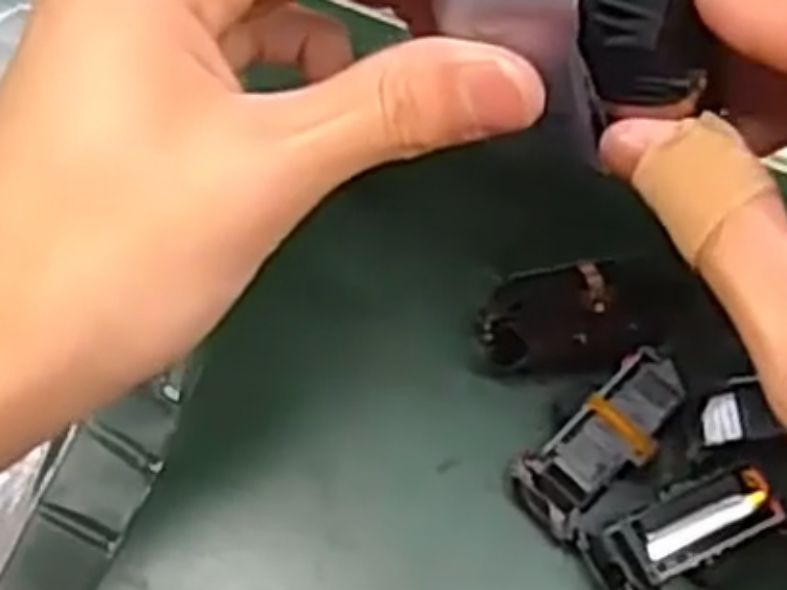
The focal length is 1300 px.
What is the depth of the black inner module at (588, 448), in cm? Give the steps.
Endpoints: (675, 366), (528, 517)
Real size ~ 5.2 cm
Apparent size = sqrt((675 - 528)**2 + (517 - 366)**2) = 211 px
Depth = focal length * real size / apparent size = 1300 * 5.2 / 211 = 32.0 cm
